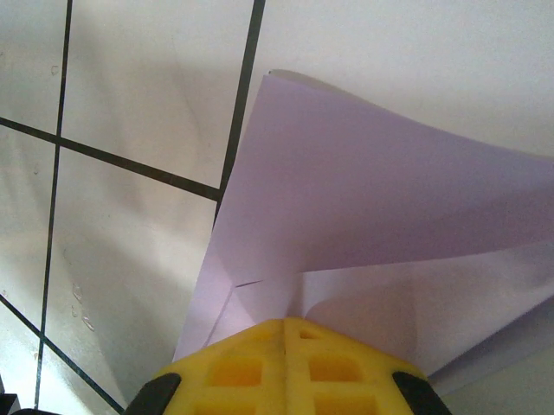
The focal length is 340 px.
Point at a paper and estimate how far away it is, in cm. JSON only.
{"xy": [341, 183], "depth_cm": 8.2}
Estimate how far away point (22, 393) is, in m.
0.189
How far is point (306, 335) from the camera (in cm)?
8.0
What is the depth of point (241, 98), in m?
0.099
